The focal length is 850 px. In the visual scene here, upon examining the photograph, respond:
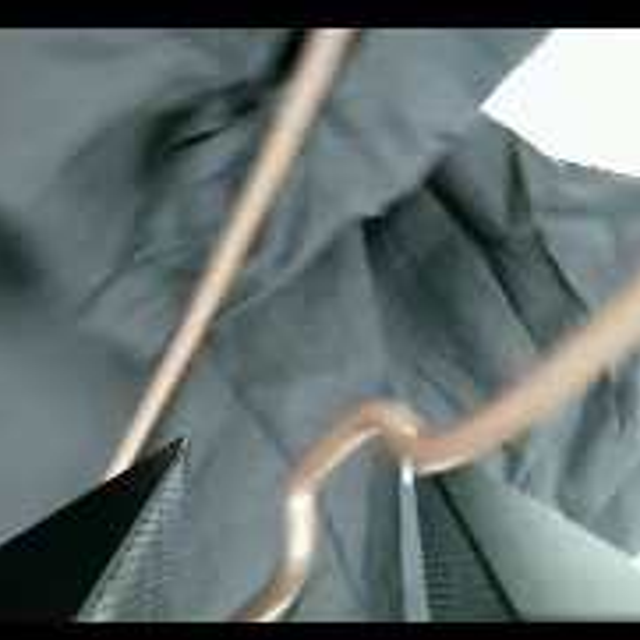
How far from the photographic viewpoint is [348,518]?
0.273m

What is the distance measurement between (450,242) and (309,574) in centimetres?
12.5

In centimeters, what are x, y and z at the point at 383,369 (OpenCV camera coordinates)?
(2.1, 1.6, 27.6)

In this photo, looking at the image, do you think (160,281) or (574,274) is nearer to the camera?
(160,281)

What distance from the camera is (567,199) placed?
12.42 inches

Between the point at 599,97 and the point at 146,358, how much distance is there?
21.7cm

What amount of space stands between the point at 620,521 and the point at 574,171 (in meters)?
0.141

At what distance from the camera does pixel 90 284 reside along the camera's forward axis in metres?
0.217

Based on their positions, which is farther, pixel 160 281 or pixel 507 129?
pixel 507 129

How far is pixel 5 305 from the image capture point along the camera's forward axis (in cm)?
20.8

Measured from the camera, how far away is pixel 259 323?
0.826ft

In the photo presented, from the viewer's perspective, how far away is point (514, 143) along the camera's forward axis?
1.036ft

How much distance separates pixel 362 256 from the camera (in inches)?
11.08

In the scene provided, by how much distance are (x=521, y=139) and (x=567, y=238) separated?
0.041 meters

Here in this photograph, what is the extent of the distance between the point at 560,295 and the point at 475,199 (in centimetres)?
4.9

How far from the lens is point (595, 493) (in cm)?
33.8

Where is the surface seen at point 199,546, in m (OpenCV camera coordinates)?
(-0.035, 0.066, 0.243)

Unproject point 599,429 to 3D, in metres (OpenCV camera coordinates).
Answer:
(0.108, 0.043, 0.334)

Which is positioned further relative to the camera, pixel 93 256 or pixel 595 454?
pixel 595 454

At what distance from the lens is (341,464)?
27.1cm

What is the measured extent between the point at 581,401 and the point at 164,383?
0.575 ft
